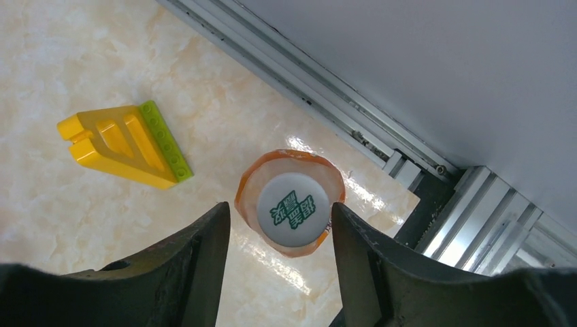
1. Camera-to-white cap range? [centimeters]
About 13 cm.
